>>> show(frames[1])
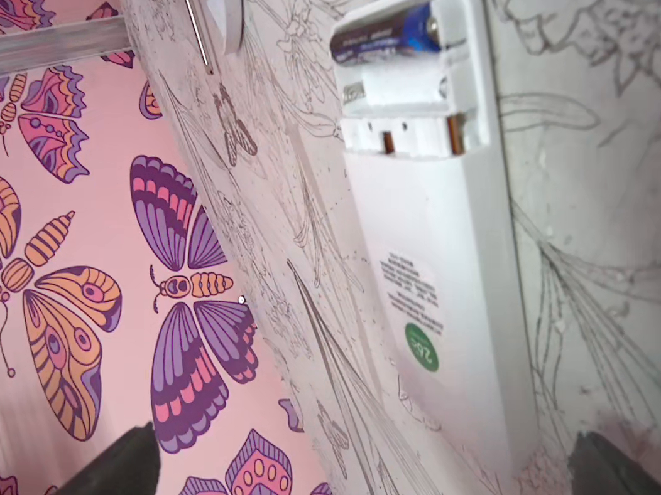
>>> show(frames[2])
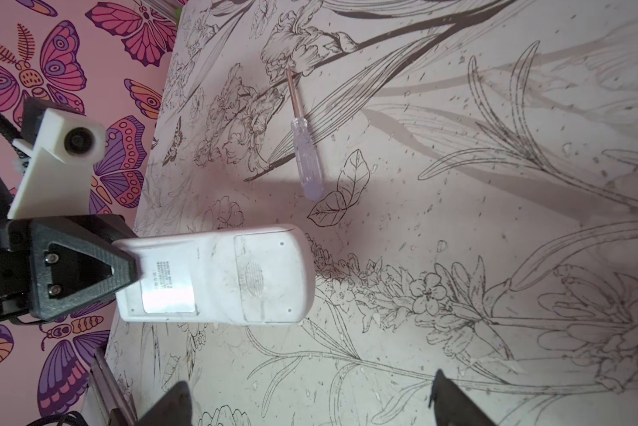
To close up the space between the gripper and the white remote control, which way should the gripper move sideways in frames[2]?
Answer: Left
